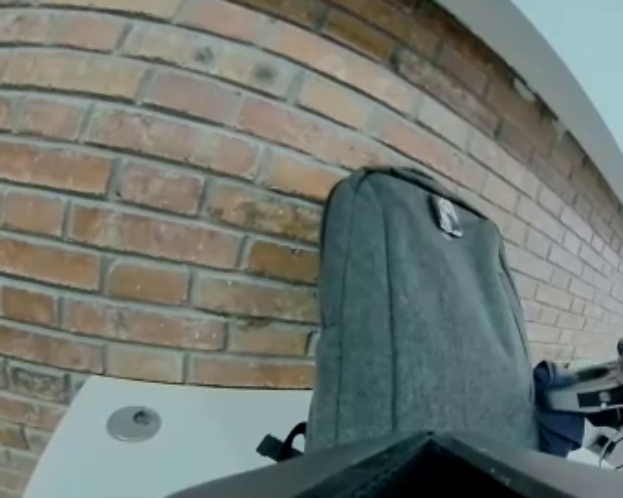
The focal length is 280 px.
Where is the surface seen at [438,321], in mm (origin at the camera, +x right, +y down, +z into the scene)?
(110, 63, 219)

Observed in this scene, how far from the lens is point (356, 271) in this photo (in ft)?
0.81

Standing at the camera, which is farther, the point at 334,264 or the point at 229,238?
the point at 229,238

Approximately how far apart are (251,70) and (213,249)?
23.6 centimetres

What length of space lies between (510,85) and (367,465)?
0.66 m

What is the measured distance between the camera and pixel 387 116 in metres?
0.41

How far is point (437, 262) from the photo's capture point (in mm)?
274

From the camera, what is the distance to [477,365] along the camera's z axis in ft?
0.64

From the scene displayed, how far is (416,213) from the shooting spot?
1.074 feet

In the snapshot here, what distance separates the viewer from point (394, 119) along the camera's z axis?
408 millimetres

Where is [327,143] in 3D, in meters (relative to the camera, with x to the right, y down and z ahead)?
(0.016, -0.148, 0.395)

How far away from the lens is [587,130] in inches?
15.47

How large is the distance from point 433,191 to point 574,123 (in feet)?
1.39

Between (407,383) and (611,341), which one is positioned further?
(611,341)

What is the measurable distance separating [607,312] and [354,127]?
1.22 metres

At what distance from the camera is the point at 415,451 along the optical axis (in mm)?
78

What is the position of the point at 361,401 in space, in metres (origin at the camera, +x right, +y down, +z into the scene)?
(0.031, 0.112, 0.183)

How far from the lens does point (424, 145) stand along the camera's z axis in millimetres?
422

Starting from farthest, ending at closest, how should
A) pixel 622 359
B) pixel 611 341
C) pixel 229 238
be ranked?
pixel 611 341, pixel 229 238, pixel 622 359

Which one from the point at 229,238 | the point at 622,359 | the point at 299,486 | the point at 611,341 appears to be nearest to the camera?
the point at 299,486

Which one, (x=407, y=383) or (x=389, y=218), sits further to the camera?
(x=389, y=218)

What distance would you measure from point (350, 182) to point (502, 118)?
0.39m

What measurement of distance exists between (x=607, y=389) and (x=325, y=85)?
52.3 centimetres
